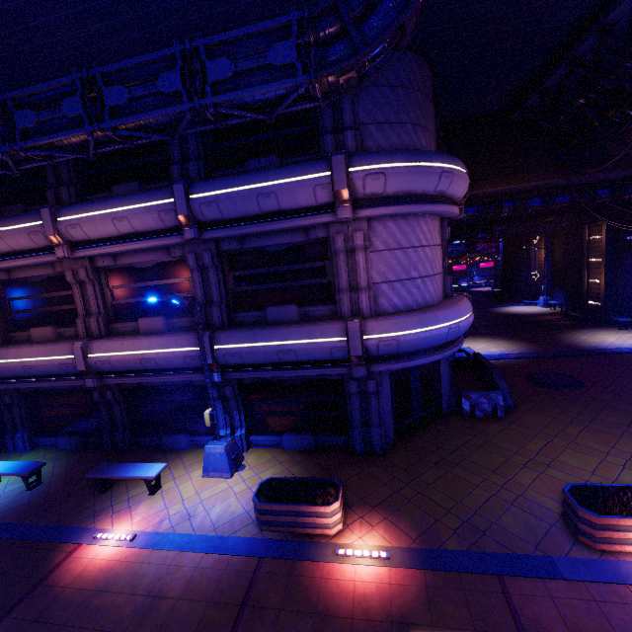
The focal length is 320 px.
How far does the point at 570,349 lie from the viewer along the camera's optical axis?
18641mm

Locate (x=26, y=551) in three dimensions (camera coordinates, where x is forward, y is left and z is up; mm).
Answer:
(8211, 7531, -6120)

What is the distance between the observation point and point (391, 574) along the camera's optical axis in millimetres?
6551

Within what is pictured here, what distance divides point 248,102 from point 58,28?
5.18m

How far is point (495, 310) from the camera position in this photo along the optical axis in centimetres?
3231

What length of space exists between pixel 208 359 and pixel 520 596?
9307 millimetres

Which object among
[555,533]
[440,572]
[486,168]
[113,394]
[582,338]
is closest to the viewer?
[440,572]

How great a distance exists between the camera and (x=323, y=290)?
34.8 ft

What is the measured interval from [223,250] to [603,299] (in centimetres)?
2788

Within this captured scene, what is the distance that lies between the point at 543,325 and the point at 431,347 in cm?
2026

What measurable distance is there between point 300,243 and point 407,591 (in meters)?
9.12

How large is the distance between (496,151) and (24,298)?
22.2 meters

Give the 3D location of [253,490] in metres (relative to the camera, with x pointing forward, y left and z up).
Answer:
(9.55, 1.90, -5.27)

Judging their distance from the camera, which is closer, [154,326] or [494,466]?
[494,466]

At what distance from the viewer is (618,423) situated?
10859mm

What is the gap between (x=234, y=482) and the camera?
10.0m

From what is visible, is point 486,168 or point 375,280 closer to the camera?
point 375,280

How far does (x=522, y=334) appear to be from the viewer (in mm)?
22781

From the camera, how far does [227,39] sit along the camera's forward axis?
635 cm

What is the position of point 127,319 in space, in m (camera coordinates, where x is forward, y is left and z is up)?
(12.07, 7.19, -0.13)

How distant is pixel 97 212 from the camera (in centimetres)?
1024

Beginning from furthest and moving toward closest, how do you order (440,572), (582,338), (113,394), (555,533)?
1. (582,338)
2. (113,394)
3. (555,533)
4. (440,572)
